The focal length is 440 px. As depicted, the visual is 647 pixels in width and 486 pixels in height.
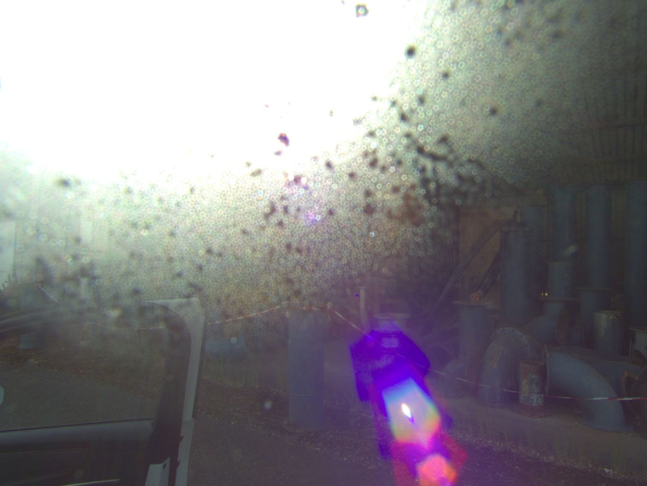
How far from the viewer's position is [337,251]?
18352 millimetres

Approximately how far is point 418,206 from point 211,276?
1404cm

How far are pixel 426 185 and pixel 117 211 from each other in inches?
444

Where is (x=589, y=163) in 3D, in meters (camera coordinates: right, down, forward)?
(8.05, -2.33, 13.08)

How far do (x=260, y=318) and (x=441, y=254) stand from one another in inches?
525

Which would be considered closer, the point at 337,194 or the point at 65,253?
the point at 65,253

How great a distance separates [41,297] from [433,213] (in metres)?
15.2

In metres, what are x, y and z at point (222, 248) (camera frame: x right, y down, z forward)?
(-1.58, 0.08, 6.88)

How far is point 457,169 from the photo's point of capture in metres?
15.1

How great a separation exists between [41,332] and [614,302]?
8.85 meters

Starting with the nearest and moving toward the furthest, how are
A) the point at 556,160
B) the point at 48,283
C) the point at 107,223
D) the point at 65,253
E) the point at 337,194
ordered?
the point at 48,283, the point at 65,253, the point at 107,223, the point at 556,160, the point at 337,194

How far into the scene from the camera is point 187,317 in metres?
6.43

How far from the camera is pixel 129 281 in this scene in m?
8.63

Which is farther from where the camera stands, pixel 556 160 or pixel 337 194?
pixel 337 194

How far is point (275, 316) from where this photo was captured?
7179 millimetres

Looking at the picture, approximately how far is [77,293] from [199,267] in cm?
360

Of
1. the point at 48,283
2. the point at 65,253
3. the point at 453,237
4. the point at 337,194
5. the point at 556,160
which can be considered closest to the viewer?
the point at 48,283

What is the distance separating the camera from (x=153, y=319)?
809 centimetres

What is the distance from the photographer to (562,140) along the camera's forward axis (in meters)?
11.9

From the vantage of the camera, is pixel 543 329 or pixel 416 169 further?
pixel 416 169

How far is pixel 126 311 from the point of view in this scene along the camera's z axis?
342 inches

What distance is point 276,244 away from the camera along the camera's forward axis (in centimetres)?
1573

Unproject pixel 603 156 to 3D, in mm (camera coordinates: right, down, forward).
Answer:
(8309, -2458, 12812)
